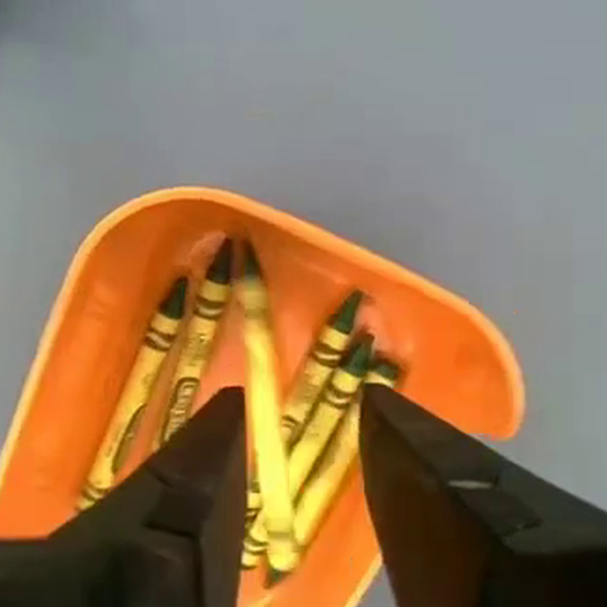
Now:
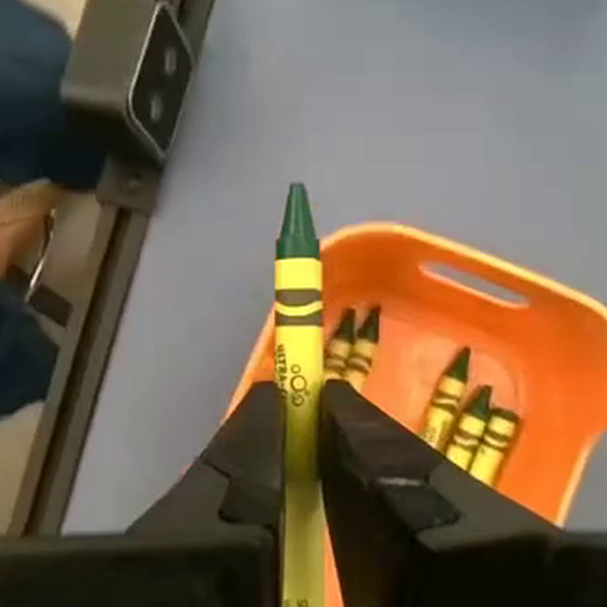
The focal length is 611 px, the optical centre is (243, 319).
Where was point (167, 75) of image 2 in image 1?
out of view
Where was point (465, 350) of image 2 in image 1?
[351, 294]
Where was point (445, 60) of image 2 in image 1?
out of view
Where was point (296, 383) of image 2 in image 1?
moved
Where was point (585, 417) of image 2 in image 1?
[459, 412]
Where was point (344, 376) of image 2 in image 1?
[202, 320]
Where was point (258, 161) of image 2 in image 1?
[103, 17]
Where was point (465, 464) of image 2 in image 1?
[334, 423]
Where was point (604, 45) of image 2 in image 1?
out of view
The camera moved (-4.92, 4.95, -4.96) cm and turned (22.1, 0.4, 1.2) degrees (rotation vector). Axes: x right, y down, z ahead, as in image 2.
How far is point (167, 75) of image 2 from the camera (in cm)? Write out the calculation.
Match in image 1: out of view, so can't triangulate
Estimated depth ≈ 21.6 cm
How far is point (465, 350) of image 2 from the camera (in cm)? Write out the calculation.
Match in image 1: (351, 294)
Lens distortion: small
Corrected for the turn = (351, 294) rotated by (-22.1, -0.4, -1.2) degrees = (355, 536)
Disparity in y = 536 − 350 = 186 px
Pixels from centre = 536 − 319 = 217 px
Depth = (focal length × move down − pixels from centre × move ahead) / disparity = (611 × 4.95 − 217 × (-4.96)) / 186 = (3024.45 − (-1076.32)) / 186 = 4100.77 / 186 = 22.0 cm
